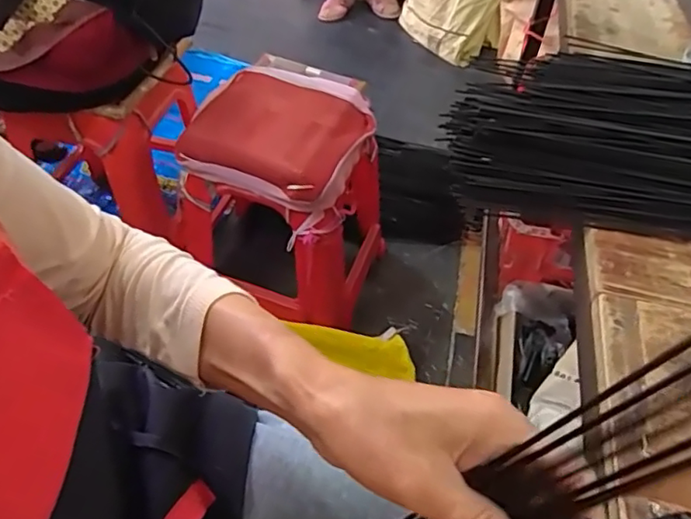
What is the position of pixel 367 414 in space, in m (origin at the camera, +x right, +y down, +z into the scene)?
(0.010, 0.070, 0.262)

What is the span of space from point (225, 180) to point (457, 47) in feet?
4.00

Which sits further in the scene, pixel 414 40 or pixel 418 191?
pixel 414 40

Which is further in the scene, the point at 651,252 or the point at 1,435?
the point at 651,252

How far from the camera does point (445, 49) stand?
1.95 m

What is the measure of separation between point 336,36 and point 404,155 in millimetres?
740

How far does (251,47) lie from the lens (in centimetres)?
200.5

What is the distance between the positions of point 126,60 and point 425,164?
0.80m

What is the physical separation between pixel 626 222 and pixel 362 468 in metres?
0.38

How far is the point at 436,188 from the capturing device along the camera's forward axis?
4.871 ft

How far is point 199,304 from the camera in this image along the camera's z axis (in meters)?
0.35

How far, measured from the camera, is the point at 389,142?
159.8 cm

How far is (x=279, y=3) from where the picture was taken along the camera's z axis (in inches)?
90.43

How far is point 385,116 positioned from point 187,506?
5.314 feet

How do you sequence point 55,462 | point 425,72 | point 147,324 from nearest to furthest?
point 55,462
point 147,324
point 425,72

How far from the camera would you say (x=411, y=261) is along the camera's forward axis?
145.4cm

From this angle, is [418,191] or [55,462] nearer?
[55,462]

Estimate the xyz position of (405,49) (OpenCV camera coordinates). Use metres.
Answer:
(0.212, -0.742, 2.045)

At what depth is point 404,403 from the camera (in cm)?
26.2

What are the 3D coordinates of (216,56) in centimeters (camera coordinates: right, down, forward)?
(-43.2, -67.8, 191.0)

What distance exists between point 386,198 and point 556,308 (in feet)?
1.71

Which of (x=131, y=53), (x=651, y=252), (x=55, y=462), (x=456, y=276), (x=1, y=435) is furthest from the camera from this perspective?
(x=456, y=276)

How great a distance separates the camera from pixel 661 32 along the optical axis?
2.495 ft
